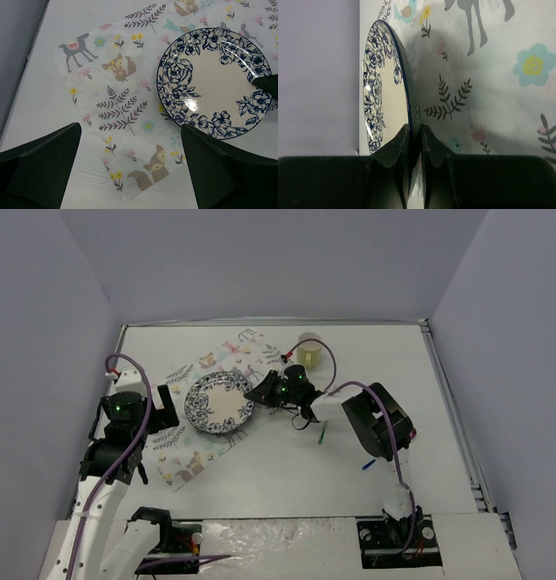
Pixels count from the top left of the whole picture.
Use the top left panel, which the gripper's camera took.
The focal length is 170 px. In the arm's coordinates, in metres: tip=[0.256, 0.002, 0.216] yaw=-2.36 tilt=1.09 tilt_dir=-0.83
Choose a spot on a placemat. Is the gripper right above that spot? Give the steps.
Placemat: at (117, 100)
Spot straight below the gripper: (127, 135)
Offset right in the picture ≈ -0.021 m
Offset up in the picture ≈ 0.072 m
Picture right, in the arm's axes = (cos(yaw), sin(yaw)) = (cos(-2.36), sin(-2.36)) = (-0.710, -0.704)
Picture up, in the arm's axes = (-sin(yaw), cos(yaw)) = (0.704, -0.710)
Move = offset right × picture right + offset up × picture up = -0.021 × (-0.710, -0.704) + 0.072 × (0.704, -0.710) = (0.066, -0.036) m
New position = tip + move = (0.256, 0.002) + (0.066, -0.036) = (0.322, -0.034) m
Length of the move = √(0.066² + (-0.036)²) = 0.075 m
Lined up (within 0.02 m)? 0.075 ≥ 0.02, so no
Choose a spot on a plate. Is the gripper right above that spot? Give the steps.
Plate: at (213, 74)
Spot straight below the gripper: (127, 135)
Offset right in the picture ≈ 0.170 m
Offset up in the picture ≈ 0.122 m
Picture right, in the arm's axes = (cos(yaw), sin(yaw)) = (cos(-2.36), sin(-2.36)) = (-0.710, -0.704)
Picture up, in the arm's axes = (-sin(yaw), cos(yaw)) = (0.704, -0.710)
Move = offset right × picture right + offset up × picture up = 0.170 × (-0.710, -0.704) + 0.122 × (0.704, -0.710) = (-0.035, -0.206) m
New position = tip + move = (0.256, 0.002) + (-0.035, -0.206) = (0.221, -0.204) m
Length of the move = √((-0.035)² + (-0.206)²) = 0.209 m
Lined up (within 0.02 m)? 0.209 ≥ 0.02, so no
